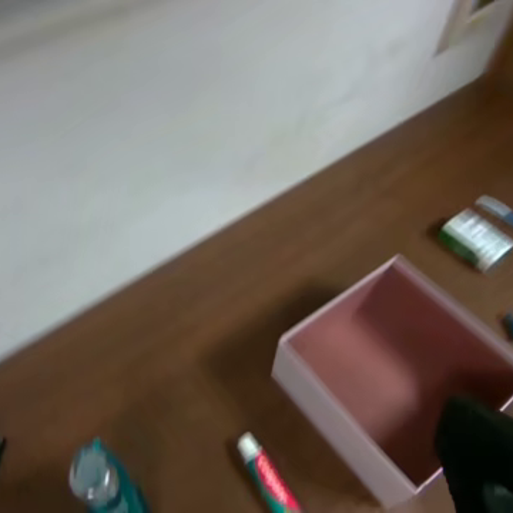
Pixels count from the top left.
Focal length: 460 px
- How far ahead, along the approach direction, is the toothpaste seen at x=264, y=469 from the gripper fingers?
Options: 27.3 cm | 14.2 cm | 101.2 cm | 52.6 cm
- 27.3 cm
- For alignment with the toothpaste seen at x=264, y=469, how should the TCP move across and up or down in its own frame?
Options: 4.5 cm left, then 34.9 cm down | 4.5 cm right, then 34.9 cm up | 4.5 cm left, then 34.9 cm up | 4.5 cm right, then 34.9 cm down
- 4.5 cm right, then 34.9 cm down
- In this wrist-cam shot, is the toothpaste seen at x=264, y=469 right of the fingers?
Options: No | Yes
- Yes
